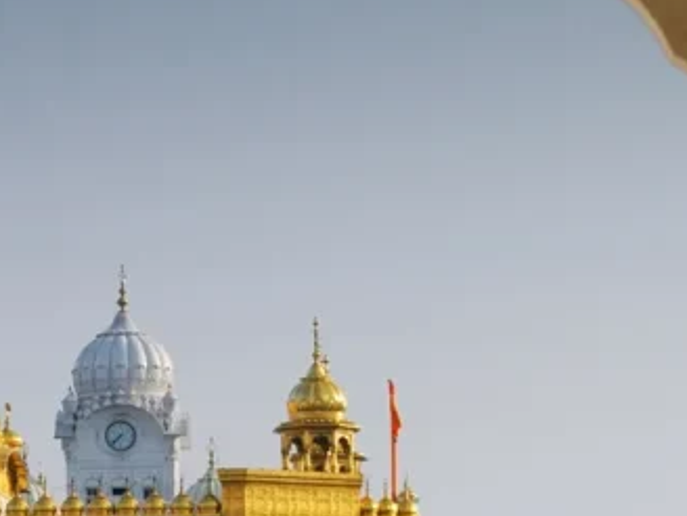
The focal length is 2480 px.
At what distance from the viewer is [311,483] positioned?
28742 mm

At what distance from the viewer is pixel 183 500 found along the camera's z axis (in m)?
28.4

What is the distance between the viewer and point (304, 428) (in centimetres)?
2970

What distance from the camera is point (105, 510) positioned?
28508 mm

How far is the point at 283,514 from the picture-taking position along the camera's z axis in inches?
1120

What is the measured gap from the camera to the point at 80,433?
5243 centimetres
